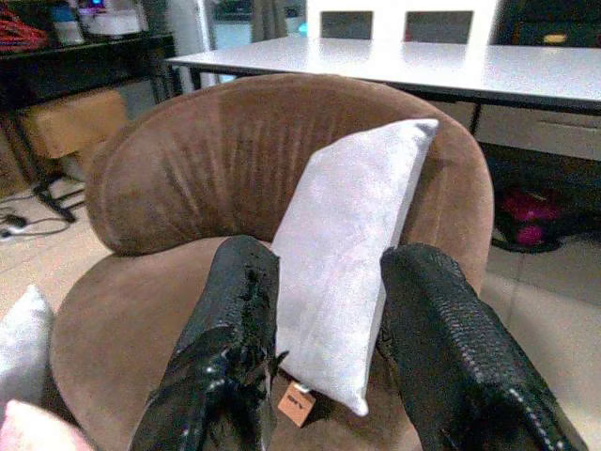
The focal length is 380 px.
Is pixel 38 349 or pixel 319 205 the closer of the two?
pixel 319 205

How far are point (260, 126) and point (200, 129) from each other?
0.143 m

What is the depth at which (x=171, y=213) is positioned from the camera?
89.8cm

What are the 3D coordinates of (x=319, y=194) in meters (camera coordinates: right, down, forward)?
(0.027, -0.046, 0.589)

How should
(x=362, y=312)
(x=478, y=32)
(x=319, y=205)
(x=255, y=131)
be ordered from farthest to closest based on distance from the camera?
(x=478, y=32), (x=255, y=131), (x=319, y=205), (x=362, y=312)

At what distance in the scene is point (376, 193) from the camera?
532mm

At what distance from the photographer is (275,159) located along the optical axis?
2.810 feet

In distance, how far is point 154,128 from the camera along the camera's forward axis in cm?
86.6

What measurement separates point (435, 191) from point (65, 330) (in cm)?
70.2

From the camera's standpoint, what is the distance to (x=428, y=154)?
63.5 centimetres

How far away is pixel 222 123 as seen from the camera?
2.918ft

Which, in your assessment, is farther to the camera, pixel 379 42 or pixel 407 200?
pixel 379 42

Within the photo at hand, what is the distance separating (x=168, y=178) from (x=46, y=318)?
0.378 meters

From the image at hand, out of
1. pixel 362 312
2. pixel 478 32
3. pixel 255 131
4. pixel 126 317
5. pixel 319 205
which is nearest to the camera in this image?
pixel 362 312

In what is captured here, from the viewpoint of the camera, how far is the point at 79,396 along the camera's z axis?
595 millimetres

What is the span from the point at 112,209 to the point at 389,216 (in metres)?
0.620

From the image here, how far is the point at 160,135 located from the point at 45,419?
579 millimetres

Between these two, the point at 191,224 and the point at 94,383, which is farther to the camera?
the point at 191,224

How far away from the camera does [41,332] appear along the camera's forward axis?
0.742 meters

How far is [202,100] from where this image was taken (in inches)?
35.64

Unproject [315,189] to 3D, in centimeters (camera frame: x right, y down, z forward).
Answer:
(2.0, -5.4, 60.3)

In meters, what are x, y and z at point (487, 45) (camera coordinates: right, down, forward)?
(0.608, -0.587, 1.255)

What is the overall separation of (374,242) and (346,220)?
52mm
